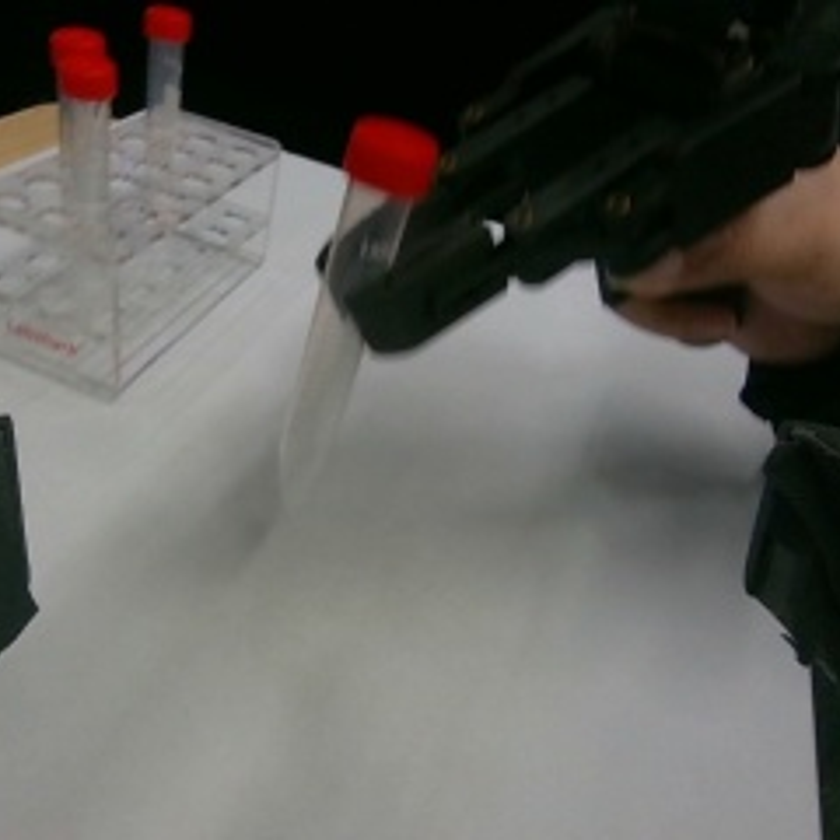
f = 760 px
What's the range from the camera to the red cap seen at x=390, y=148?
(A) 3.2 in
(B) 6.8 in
B
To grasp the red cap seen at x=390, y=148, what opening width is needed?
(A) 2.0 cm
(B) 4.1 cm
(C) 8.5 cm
A
